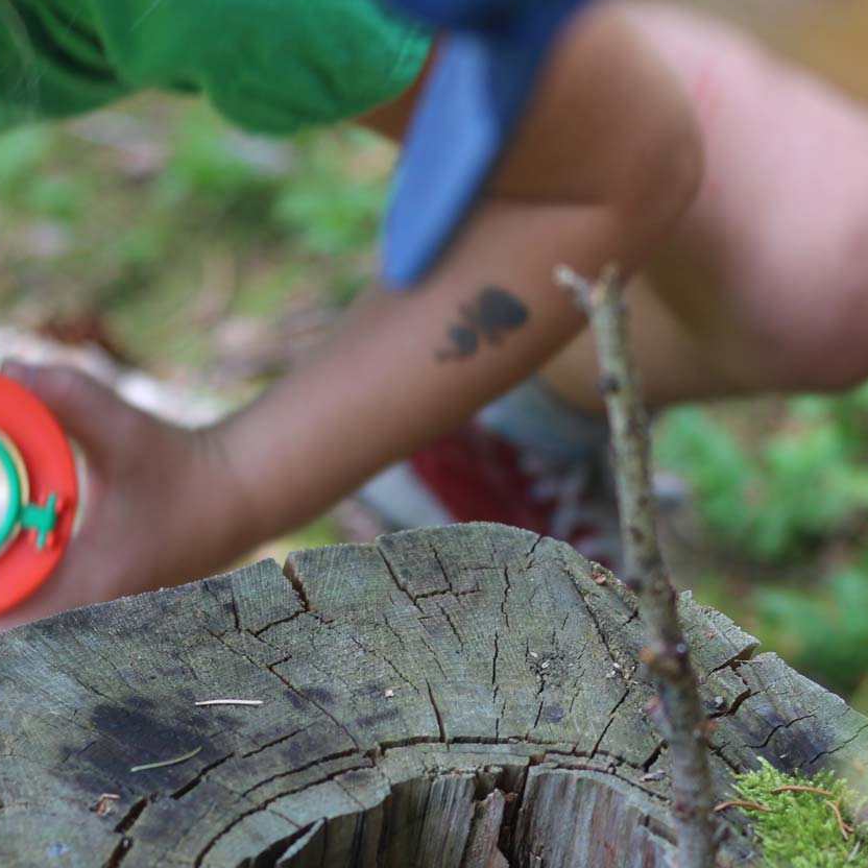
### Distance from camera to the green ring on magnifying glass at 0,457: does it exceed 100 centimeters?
no

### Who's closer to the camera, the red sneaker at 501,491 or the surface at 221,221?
the red sneaker at 501,491

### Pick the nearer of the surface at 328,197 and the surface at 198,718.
the surface at 198,718

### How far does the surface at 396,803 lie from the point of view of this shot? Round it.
52 centimeters

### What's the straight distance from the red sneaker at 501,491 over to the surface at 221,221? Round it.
30 centimeters

